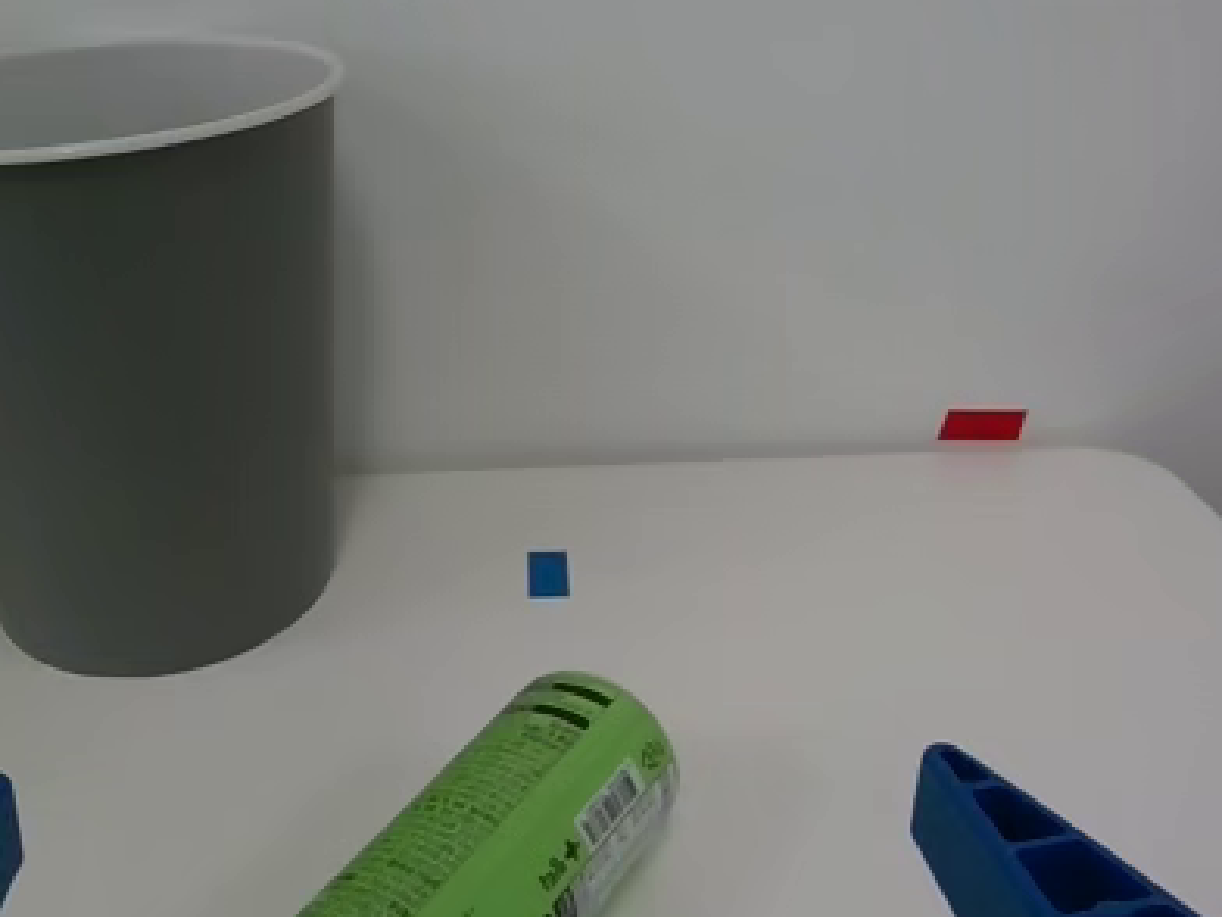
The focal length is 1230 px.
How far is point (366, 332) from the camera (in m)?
0.635
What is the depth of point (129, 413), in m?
0.449
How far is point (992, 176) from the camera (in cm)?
59.3
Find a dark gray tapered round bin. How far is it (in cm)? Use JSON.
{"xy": [116, 332], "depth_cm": 42.9}
